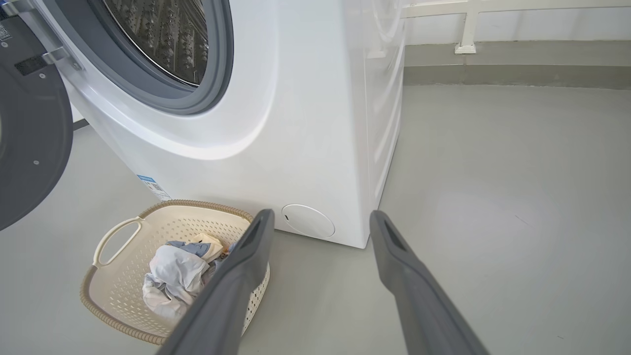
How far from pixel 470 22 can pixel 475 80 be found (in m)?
0.182

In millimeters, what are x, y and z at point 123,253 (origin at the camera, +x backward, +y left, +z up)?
(-431, 353, -142)

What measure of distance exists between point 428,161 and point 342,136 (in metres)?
0.405

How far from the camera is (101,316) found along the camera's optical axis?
335 millimetres

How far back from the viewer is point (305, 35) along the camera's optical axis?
0.673 ft

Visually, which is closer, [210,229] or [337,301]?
[337,301]

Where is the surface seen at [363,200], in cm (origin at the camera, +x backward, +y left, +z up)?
(-33.9, -6.8, -3.4)

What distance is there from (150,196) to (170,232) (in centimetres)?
29.3

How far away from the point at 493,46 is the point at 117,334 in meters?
1.286

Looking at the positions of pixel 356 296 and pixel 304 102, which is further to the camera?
pixel 356 296

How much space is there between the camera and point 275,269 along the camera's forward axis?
1.501 feet

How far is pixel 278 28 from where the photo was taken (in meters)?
0.212

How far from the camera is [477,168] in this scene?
1.756 ft

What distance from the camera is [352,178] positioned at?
0.300 m

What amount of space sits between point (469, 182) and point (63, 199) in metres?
1.261

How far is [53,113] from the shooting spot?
1.233 ft

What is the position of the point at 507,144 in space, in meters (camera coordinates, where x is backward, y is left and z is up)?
(-0.569, -0.465, 0.078)

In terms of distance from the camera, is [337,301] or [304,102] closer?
[304,102]

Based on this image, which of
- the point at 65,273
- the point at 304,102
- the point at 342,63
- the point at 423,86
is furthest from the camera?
the point at 423,86

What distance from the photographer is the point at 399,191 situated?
534 mm

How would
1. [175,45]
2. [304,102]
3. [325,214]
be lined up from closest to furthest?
[304,102] < [325,214] < [175,45]

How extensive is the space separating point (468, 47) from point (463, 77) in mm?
109

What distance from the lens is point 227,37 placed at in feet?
0.837
